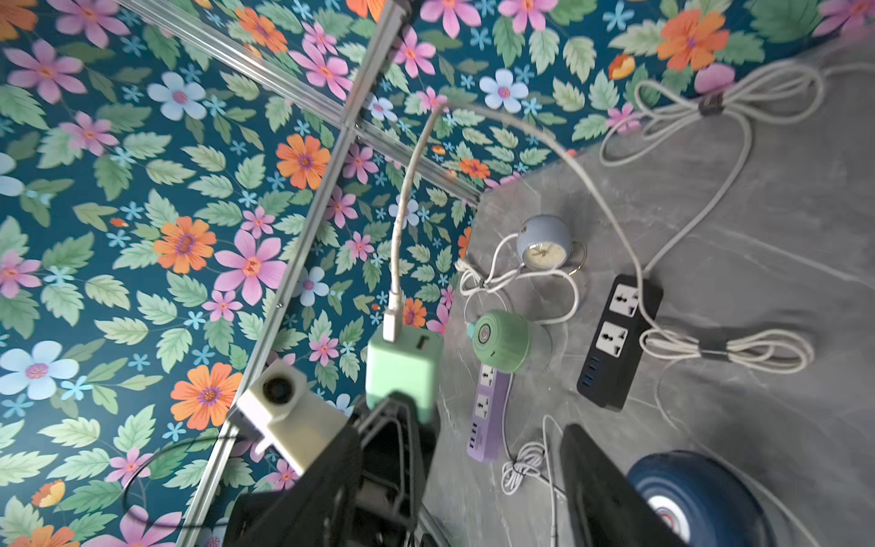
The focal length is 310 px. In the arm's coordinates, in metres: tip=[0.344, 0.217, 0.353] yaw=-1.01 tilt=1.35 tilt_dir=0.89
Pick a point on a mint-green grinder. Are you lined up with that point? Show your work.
Mint-green grinder: pixel (501, 341)
Where the gripper would land if lowered straight down: (809, 511)
Gap right in the picture ~ -0.201 m
Gap up in the picture ~ 0.191 m
Picture right, in the arm's axes = (cos(yaw), sin(yaw)) = (cos(-1.01), sin(-1.01)) = (0.532, -0.847)
Picture up, in the arm's axes = (-sin(yaw), cos(yaw)) = (0.847, 0.532)
Move = gap right * picture right + gap up * picture up = -0.201 * (0.532, -0.847) + 0.191 * (0.847, 0.532) = (0.055, 0.272) m
New position = tip + move = (0.344, 0.217) + (0.055, 0.272) = (0.399, 0.489) m
Length of the move = sqrt(0.055**2 + 0.272**2) = 0.278 m
Lined up (within 0.02 m)? 0.278 >= 0.02, so no
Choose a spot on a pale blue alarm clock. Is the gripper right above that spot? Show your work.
Pale blue alarm clock: pixel (545, 241)
Where the gripper would land if lowered straight down: (809, 511)
Gap right in the picture ~ -0.104 m
Gap up in the picture ~ 0.311 m
Picture right, in the arm's axes = (cos(yaw), sin(yaw)) = (cos(-1.01), sin(-1.01)) = (0.532, -0.847)
Picture up, in the arm's axes = (-sin(yaw), cos(yaw)) = (0.847, 0.532)
Move = gap right * picture right + gap up * picture up = -0.104 * (0.532, -0.847) + 0.311 * (0.847, 0.532) = (0.208, 0.254) m
New position = tip + move = (0.344, 0.217) + (0.208, 0.254) = (0.552, 0.471) m
Length of the move = sqrt(0.208**2 + 0.254**2) = 0.328 m
Lined up (within 0.02 m)? 0.328 >= 0.02, so no
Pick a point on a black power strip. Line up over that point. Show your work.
Black power strip: pixel (620, 341)
Where the gripper would land if lowered straight down: (809, 511)
Gap right in the picture ~ -0.077 m
Gap up in the picture ~ 0.161 m
Picture right, in the arm's axes = (cos(yaw), sin(yaw)) = (cos(-1.01), sin(-1.01)) = (0.532, -0.847)
Picture up, in the arm's axes = (-sin(yaw), cos(yaw)) = (0.847, 0.532)
Move = gap right * picture right + gap up * picture up = -0.077 * (0.532, -0.847) + 0.161 * (0.847, 0.532) = (0.095, 0.151) m
New position = tip + move = (0.344, 0.217) + (0.095, 0.151) = (0.439, 0.368) m
Length of the move = sqrt(0.095**2 + 0.151**2) = 0.178 m
Lined up before moving (within 0.02 m)? 0.178 >= 0.02, so no
